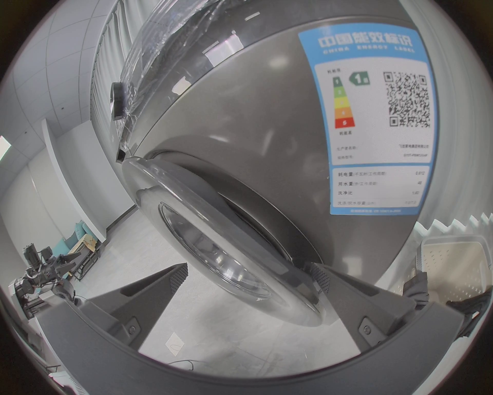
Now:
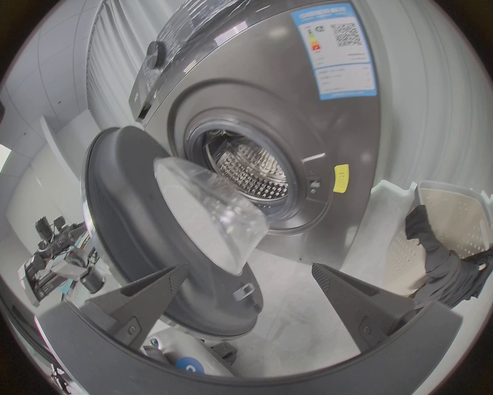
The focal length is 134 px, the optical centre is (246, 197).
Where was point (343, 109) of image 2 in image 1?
[361, 229]
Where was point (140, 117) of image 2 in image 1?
[119, 159]
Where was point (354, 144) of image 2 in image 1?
[363, 261]
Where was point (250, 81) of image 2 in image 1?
[222, 165]
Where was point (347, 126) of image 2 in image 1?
[359, 245]
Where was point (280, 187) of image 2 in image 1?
hidden
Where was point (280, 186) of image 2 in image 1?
hidden
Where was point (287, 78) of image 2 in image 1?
[281, 173]
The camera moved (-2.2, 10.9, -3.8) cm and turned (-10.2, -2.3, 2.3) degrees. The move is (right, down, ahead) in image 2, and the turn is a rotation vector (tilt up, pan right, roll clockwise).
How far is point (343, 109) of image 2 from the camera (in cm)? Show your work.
Match in image 1: (361, 229)
Lens distortion: too large to triangulate
Estimated depth ≈ 11.8 cm
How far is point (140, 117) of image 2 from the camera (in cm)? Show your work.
Match in image 1: (119, 159)
Lens distortion: too large to triangulate
Estimated depth ≈ 31.7 cm
